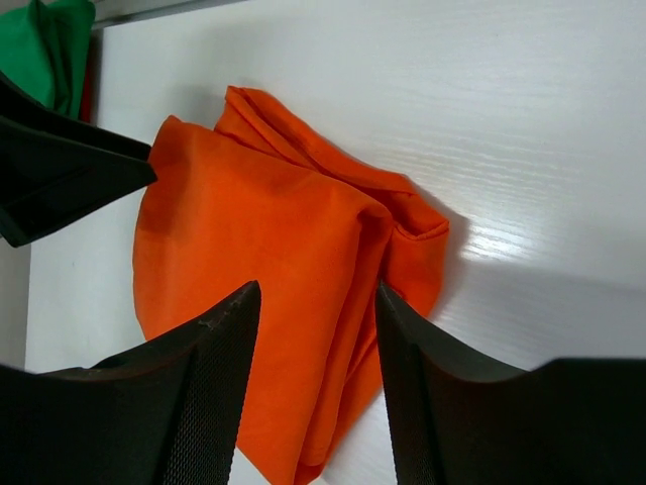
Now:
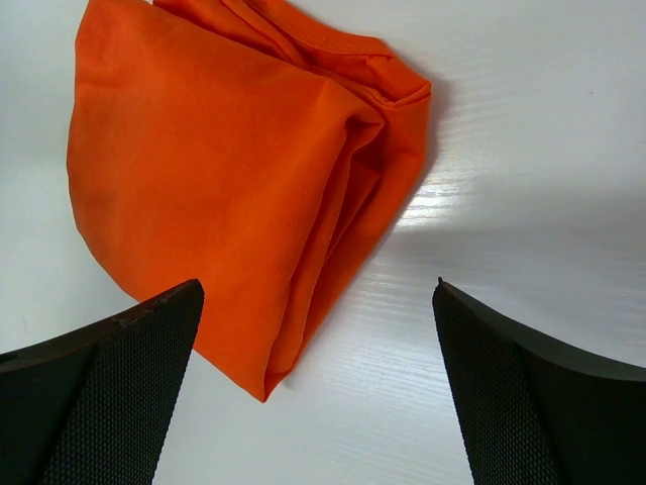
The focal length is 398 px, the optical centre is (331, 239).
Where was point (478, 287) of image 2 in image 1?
out of view
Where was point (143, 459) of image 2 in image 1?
on the gripper
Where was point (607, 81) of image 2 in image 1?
out of view
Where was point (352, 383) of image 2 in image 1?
out of view
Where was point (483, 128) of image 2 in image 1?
hidden
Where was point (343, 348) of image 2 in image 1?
out of view
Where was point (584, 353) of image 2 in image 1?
on the gripper
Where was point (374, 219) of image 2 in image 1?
hidden
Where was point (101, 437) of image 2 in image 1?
on the gripper
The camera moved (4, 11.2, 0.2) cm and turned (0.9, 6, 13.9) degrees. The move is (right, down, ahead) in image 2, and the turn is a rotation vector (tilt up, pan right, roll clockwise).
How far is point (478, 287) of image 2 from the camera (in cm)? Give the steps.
Match in image 1: out of view, so can't triangulate
Depth by eye ≈ 19.0 cm
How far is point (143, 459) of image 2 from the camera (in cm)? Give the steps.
Match in image 1: it moves with the camera, so can't triangulate
Depth by eye ≈ 10.5 cm
